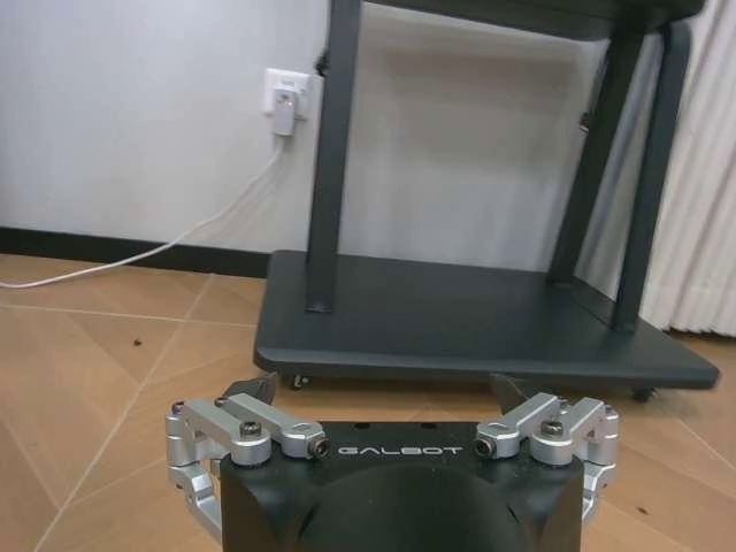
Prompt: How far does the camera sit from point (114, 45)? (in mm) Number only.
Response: 832

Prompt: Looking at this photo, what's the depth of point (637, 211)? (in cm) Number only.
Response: 73.2

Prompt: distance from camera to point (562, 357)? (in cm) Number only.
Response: 65.7

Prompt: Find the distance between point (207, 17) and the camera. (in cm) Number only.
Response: 82.8

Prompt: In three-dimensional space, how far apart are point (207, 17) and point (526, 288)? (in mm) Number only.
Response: 802

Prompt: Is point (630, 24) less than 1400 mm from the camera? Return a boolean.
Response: True

